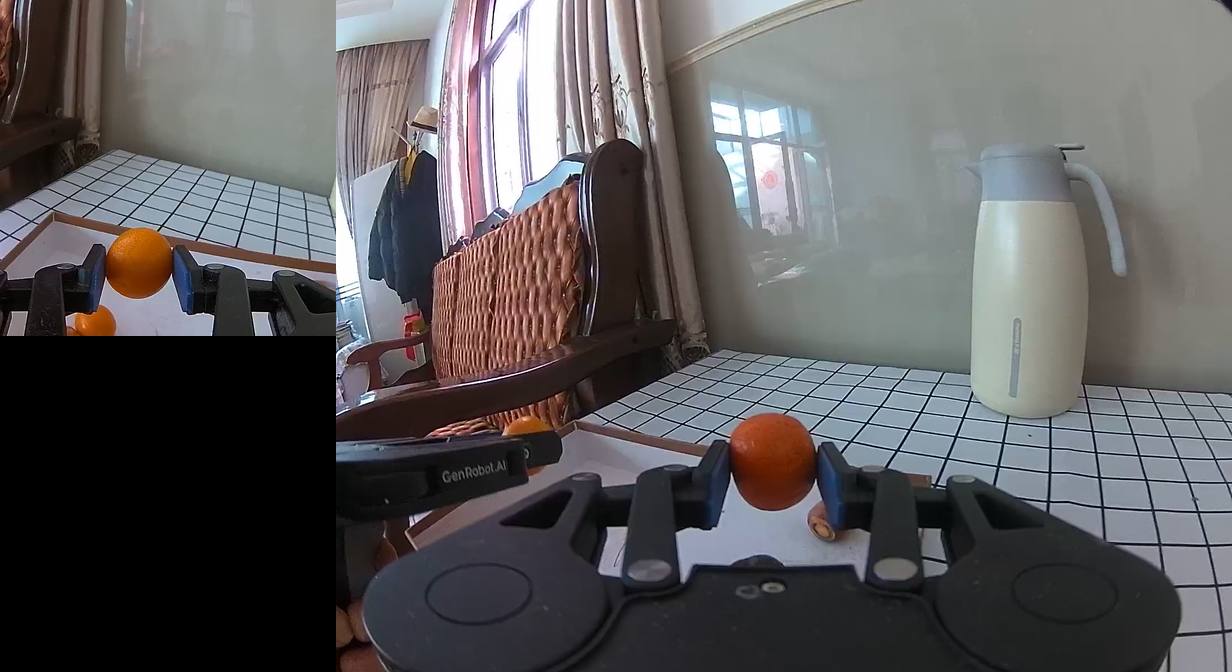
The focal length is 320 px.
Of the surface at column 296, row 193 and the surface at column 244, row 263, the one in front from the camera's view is the surface at column 244, row 263.
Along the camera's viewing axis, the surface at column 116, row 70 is 26 inches out.
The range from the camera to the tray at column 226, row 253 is 11 inches.
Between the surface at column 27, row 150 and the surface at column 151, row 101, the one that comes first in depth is the surface at column 27, row 150.
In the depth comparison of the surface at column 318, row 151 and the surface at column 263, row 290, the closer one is the surface at column 263, row 290.
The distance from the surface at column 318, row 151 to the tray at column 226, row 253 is 15 inches.
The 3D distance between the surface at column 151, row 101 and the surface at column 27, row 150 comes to 11 inches.
